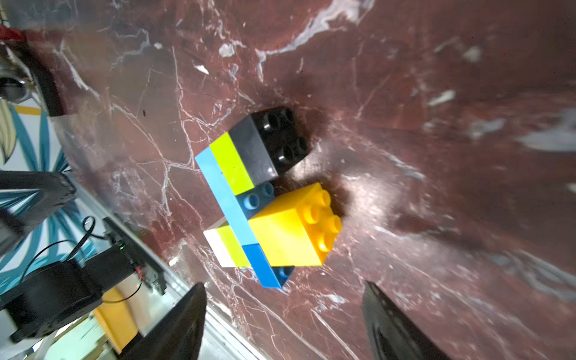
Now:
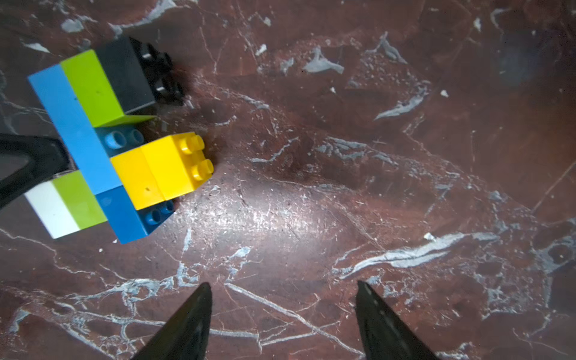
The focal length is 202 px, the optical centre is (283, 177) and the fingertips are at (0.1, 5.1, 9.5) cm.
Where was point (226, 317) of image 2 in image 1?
[306, 332]
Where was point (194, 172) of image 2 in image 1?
[320, 243]
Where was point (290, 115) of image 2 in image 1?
[457, 198]
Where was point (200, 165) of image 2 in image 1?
[326, 230]
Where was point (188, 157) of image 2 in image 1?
[313, 225]
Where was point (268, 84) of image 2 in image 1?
[435, 149]
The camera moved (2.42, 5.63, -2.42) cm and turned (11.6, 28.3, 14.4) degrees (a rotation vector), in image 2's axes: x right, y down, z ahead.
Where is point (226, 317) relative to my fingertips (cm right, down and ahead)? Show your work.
In image 1: (306, 332)
Lens distortion: small
Corrected for the turn = (306, 332) rotated by (-11.6, -28.3, -14.4) degrees = (252, 414)
Disparity in y = 414 - 317 = 97 px
Pixels from centre = 414 - 177 = 237 px
Depth = (focal length * move down - pixels from centre * move ahead) / disparity = (202 * 5.63 - 237 * (-2.42)) / 97 = (1137.26 - (-573.54)) / 97 = 1710.8 / 97 = 17.6 cm
Right of the camera: about -5.0 cm
Down from the camera: about 11.4 cm
Offset = (right, down, depth) - fingertips = (-5.0, 11.4, 17.6) - (0.1, 5.1, 9.5) = (-5.1, 6.3, 8.1) cm
Between the fingers? no
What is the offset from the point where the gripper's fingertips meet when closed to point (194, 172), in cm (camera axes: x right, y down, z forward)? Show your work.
In image 1: (320, 243)
Lens distortion: small
Corrected for the turn = (320, 243) rotated by (-11.6, -28.3, -14.4) degrees = (240, 294)
Disparity in y = 294 - 172 = 122 px
Pixels from centre = 294 - 177 = 117 px
Depth = (focal length * move down - pixels from centre * move ahead) / disparity = (202 * 5.63 - 117 * (-2.42)) / 122 = (1137.26 - (-283.14)) / 122 = 1420.4 / 122 = 11.6 cm
Right of the camera = (x - centre x) * depth / focal length = (194 - 283) * 11.6 / 202 = -5.1 cm
Down from the camera = (y - centre y) * depth / focal length = (172 - 177) * 11.6 / 202 = -0.3 cm
Offset = (right, down, depth) - fingertips = (-5.1, -0.3, 11.6) - (0.1, 5.1, 9.5) = (-5.2, -5.4, 2.1) cm
Between the fingers? no
